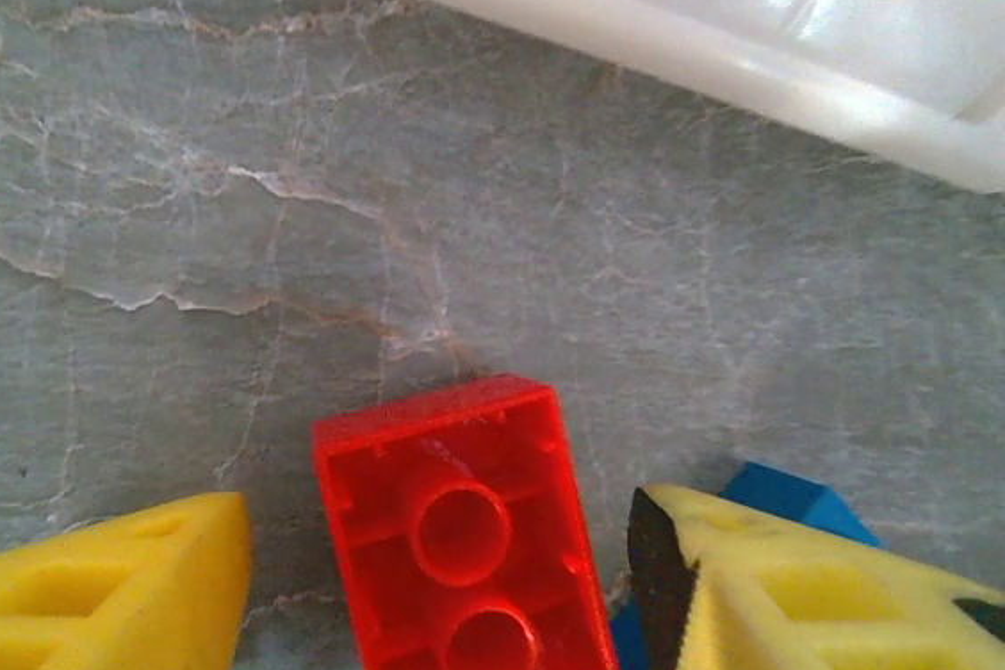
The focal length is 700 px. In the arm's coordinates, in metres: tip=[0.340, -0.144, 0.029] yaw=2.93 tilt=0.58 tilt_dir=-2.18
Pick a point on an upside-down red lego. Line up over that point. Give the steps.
Upside-down red lego: at (462, 531)
Where the gripper would land: (434, 524)
Offset right in the picture ≈ 0.003 m
Offset up in the picture ≈ 0.000 m
Picture right, in the arm's axes = (cos(yaw), sin(yaw)) = (cos(2.93), sin(2.93)) = (-0.978, 0.210)
Picture up, in the arm's axes = (-sin(yaw), cos(yaw)) = (-0.210, -0.978)
Move = offset right × picture right + offset up × picture up = 0.003 × (-0.978, 0.210) + 0.000 × (-0.210, -0.978) = (-0.003, 0.001) m
New position = tip + move = (0.340, -0.144) + (-0.003, 0.001) = (0.337, -0.143) m
Length of the move = √((-0.003)² + 0.001²) = 0.003 m
Lined up before the move (within 0.02 m)? 0.003 < 0.02, so yes
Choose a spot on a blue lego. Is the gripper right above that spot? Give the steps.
Blue lego: at (777, 494)
Where the gripper would land: (434, 524)
Offset right in the picture ≈ 0.057 m
Offset up in the picture ≈ -0.001 m
Picture right, in the arm's axes = (cos(yaw), sin(yaw)) = (cos(2.93), sin(2.93)) = (-0.978, 0.210)
Picture up, in the arm's axes = (-sin(yaw), cos(yaw)) = (-0.210, -0.978)
Move = offset right × picture right + offset up × picture up = 0.057 × (-0.978, 0.210) + (-0.001) × (-0.210, -0.978) = (-0.056, 0.013) m
New position = tip + move = (0.340, -0.144) + (-0.056, 0.013) = (0.284, -0.131) m
Length of the move = √((-0.056)² + 0.013²) = 0.057 m
Lined up (within 0.02 m)? 0.057 ≥ 0.02, so no
